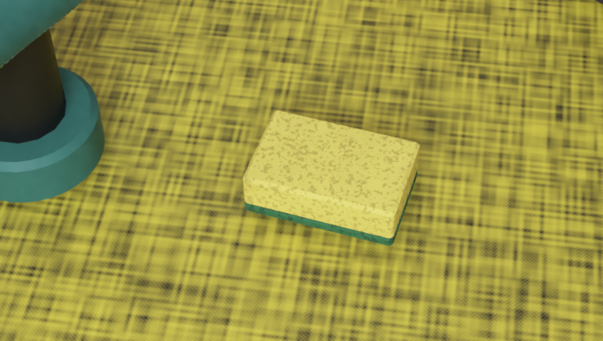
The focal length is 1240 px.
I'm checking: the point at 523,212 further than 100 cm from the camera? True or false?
False.

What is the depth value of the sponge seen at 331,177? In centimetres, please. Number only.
69.0

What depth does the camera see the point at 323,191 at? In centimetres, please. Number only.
68.3

